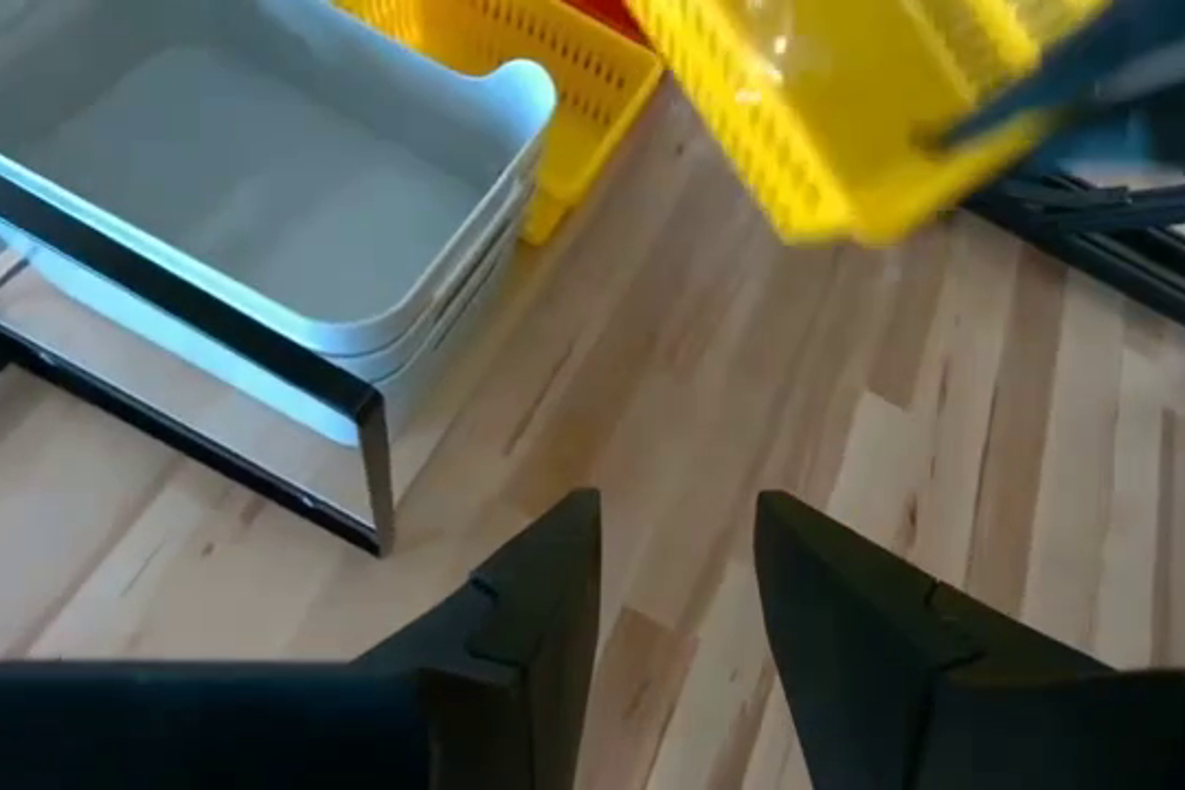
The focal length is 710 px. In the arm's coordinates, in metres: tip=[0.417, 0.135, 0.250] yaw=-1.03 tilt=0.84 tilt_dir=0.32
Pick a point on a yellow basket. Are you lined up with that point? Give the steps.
Yellow basket: at (613, 73)
Spot straight below the gripper: (521, 685)
Offset right in the picture ≈ 0.023 m
Offset up in the picture ≈ 0.310 m
Picture right, in the arm's axes = (cos(yaw), sin(yaw)) = (cos(-1.03), sin(-1.03)) = (0.515, -0.857)
Picture up, in the arm's axes = (-sin(yaw), cos(yaw)) = (0.857, 0.515)
Move = offset right * picture right + offset up * picture up = 0.023 * (0.515, -0.857) + 0.310 * (0.857, 0.515) = (0.278, 0.140) m
Target = tip + move = (0.417, 0.135) + (0.278, 0.140) = (0.695, 0.275) m
Length of the move = sqrt(0.278^2 + 0.140^2) = 0.311 m
Lined up (within 0.02 m)? 0.311 >= 0.02, so no
